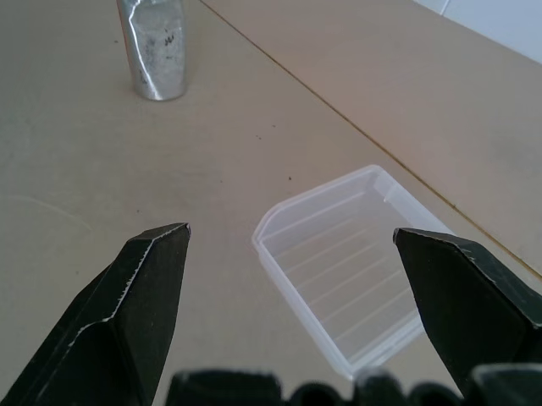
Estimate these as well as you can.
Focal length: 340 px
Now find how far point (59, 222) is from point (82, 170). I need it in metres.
About 0.054 m.
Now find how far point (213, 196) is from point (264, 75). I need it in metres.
About 0.209 m.
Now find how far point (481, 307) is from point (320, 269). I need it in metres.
About 0.178 m.
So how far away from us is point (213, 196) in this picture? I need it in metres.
About 0.278 m.
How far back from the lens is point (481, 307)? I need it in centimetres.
About 6.7 cm.
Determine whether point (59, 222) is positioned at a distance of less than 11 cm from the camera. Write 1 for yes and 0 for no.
0
